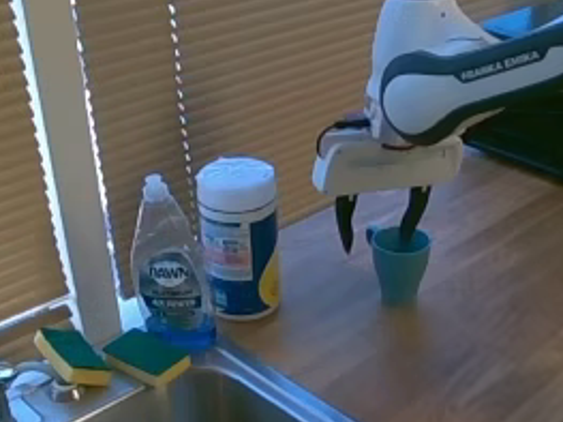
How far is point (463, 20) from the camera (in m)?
0.964
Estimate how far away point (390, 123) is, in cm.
92.0
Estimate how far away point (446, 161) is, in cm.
112.0
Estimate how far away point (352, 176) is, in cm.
107.7
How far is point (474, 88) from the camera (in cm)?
85.4
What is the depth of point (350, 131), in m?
1.056
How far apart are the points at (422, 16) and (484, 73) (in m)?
0.157
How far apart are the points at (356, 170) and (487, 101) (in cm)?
25.5
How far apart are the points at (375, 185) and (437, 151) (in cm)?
9.2
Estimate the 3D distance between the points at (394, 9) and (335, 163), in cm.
19.5
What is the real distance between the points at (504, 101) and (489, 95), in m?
0.016
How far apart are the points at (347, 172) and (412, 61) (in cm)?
21.3
